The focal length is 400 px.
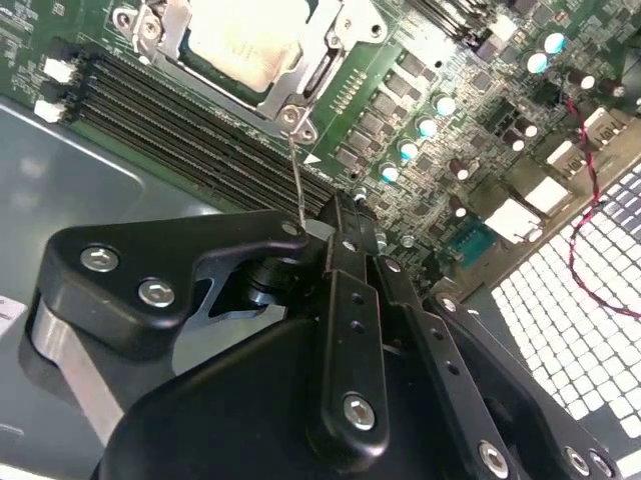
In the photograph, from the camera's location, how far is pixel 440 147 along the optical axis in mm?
199

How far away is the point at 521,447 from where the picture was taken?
8.5 centimetres

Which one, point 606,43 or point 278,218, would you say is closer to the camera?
point 278,218

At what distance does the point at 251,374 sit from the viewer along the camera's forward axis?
6.8 centimetres

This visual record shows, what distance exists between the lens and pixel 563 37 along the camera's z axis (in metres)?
0.164

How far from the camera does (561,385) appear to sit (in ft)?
0.488

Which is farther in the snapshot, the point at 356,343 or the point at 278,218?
the point at 278,218

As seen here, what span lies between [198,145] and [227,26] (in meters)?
0.059

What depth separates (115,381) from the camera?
6.3 cm

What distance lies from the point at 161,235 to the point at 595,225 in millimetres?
173

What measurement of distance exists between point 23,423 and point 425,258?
0.198 metres

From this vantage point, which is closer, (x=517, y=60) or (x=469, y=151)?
(x=517, y=60)

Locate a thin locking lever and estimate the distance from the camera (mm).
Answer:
(297, 180), 206 mm

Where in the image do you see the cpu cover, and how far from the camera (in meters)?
(245, 45), 0.168 meters

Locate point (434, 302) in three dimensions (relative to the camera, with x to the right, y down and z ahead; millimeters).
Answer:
(34, 19, 116)

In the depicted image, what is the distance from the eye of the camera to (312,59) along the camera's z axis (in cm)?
17.3

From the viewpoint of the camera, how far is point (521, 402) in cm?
9.1

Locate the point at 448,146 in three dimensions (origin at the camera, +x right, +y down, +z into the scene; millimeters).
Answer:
(65, -46, 199)

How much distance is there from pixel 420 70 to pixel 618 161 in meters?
0.095
